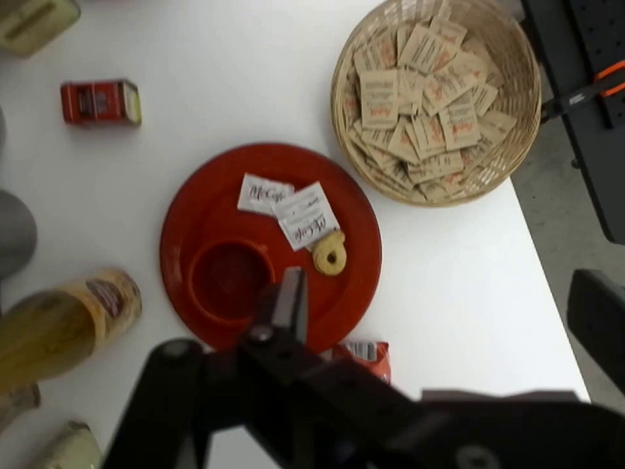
Locate the counter and estimate the distance from the camera (mm). -> (469, 280), 595mm
How far away does point (593, 243) sit from the point where this was shot? A rough figure will do. -> Estimated at 1485mm.
How far does the camera sit from point (466, 159)? A rough figure will do. -> Estimated at 552mm.
